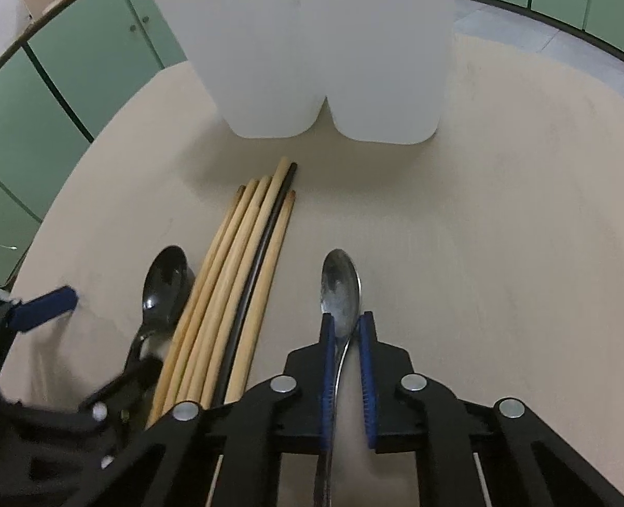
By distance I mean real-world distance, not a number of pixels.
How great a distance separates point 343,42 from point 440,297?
122mm

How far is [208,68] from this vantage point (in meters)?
0.151

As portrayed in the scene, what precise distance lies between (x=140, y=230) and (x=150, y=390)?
10.5 centimetres

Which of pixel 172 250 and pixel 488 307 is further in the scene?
pixel 172 250

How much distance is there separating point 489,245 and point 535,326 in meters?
0.044

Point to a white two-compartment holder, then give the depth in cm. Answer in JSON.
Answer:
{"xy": [320, 38], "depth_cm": 12.2}

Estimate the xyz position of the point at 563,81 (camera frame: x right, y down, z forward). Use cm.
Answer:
(20.1, -14.1, 16.9)

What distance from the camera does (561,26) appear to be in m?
1.049

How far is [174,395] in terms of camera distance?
130 mm

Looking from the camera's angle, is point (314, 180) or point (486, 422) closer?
point (486, 422)

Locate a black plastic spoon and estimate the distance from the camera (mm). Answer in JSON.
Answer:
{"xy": [164, 286], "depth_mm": 150}

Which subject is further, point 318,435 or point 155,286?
point 155,286

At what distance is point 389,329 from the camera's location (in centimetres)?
12.6

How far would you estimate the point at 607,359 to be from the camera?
89 millimetres

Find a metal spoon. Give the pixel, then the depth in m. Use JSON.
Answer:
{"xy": [340, 286], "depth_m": 0.137}

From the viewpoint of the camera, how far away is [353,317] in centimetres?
12.9

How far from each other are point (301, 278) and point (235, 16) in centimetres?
12.9

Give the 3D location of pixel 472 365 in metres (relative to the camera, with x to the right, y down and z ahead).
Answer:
(0.063, 0.046, 0.110)

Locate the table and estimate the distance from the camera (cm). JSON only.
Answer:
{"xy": [527, 224], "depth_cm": 13.0}

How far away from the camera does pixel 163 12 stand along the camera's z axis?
11.4 centimetres

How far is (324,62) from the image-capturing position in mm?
138
